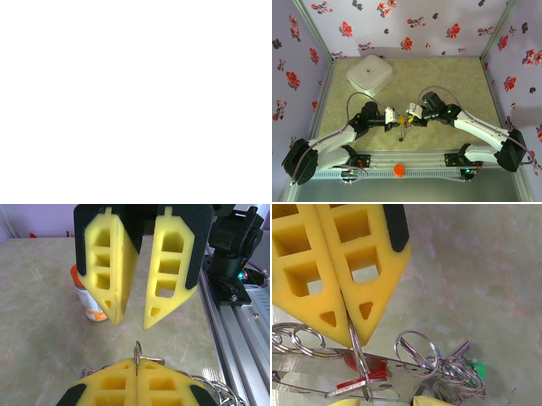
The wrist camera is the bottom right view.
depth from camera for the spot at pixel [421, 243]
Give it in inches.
About 12.1 inches
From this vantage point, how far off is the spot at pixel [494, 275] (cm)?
About 30.0 centimeters
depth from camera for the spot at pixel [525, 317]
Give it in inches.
About 11.3 inches
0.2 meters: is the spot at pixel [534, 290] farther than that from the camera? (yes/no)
Yes
